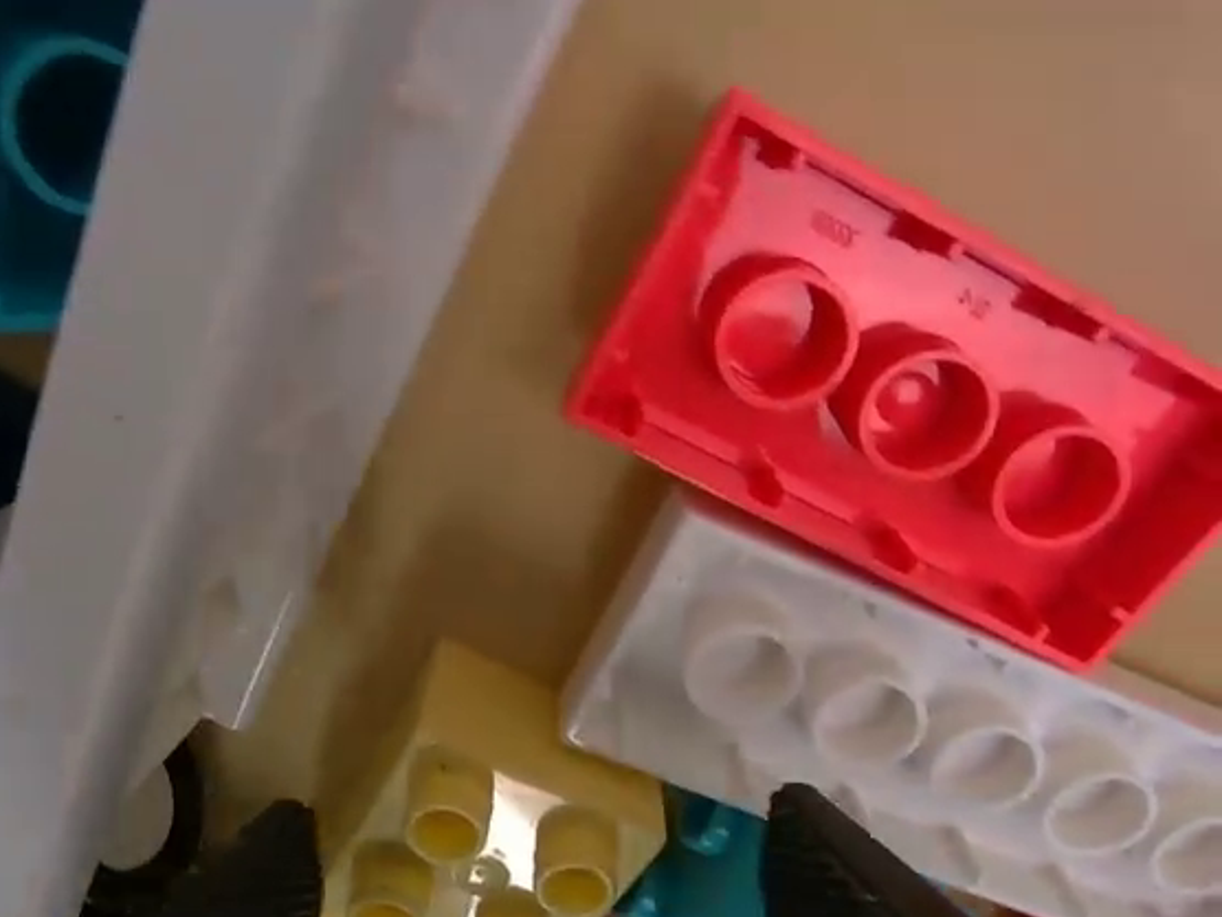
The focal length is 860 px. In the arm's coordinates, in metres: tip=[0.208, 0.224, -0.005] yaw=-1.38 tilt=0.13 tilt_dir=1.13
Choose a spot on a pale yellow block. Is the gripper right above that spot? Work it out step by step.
Pale yellow block: pixel (456, 733)
Where the gripper would land: (545, 815)
Error right in the image: about -0.010 m
Error up in the image: about 0.010 m
Image right, in the arm's axes = (cos(yaw), sin(yaw)) = (cos(-1.38), sin(-1.38)) = (0.190, -0.982)
Image up, in the arm's axes = (-sin(yaw), cos(yaw)) = (0.982, 0.190)
Move = error right * image right + error up * image up = -0.010 * (0.190, -0.982) + 0.010 * (0.982, 0.190) = (0.008, 0.012) m
Target = tip + move = (0.208, 0.224) + (0.008, 0.012) = (0.216, 0.236) m
Length of the move = sqrt(0.008^2 + 0.012^2) = 0.014 m
Lined up (within 0.02 m)? 0.014 < 0.02, so yes
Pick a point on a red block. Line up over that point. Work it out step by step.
Red block: pixel (880, 401)
Where the gripper would land: (545, 815)
Error right in the image: about 0.034 m
Error up in the image: about 0.047 m
Image right, in the arm's axes = (cos(yaw), sin(yaw)) = (cos(-1.38), sin(-1.38)) = (0.190, -0.982)
Image up, in the arm's axes = (-sin(yaw), cos(yaw)) = (0.982, 0.190)
Move = error right * image right + error up * image up = 0.034 * (0.190, -0.982) + 0.047 * (0.982, 0.190) = (0.053, -0.024) m
Target = tip + move = (0.208, 0.224) + (0.053, -0.024) = (0.261, 0.200) m
Length of the move = sqrt(0.053^2 + (-0.024)^2) = 0.058 m
Lined up to begin with (within 0.02 m)? 0.058 >= 0.02, so no
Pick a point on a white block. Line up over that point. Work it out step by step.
White block: pixel (849, 693)
Where the gripper would land: (545, 815)
Error right in the image: about 0.033 m
Error up in the image: about 0.015 m
Image right, in the arm's axes = (cos(yaw), sin(yaw)) = (cos(-1.38), sin(-1.38)) = (0.190, -0.982)
Image up, in the arm's axes = (-sin(yaw), cos(yaw)) = (0.982, 0.190)
Move = error right * image right + error up * image up = 0.033 * (0.190, -0.982) + 0.015 * (0.982, 0.190) = (0.021, -0.030) m
Target = tip + move = (0.208, 0.224) + (0.021, -0.030) = (0.229, 0.194) m
Length of the move = sqrt(0.021^2 + (-0.030)^2) = 0.037 m
Lined up to begin with (within 0.02 m)? 0.037 >= 0.02, so no
